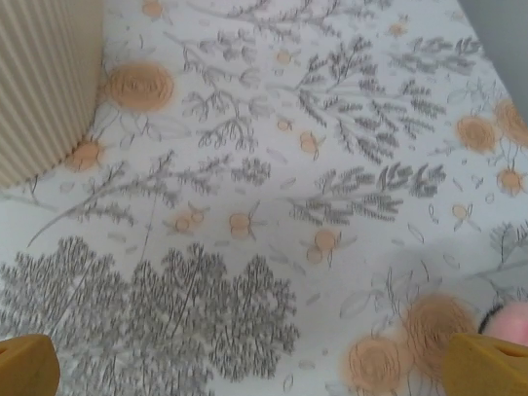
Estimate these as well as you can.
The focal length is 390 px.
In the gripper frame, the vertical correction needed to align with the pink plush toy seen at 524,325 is 1.0 in down.
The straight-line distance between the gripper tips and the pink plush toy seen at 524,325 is 4.4 in.
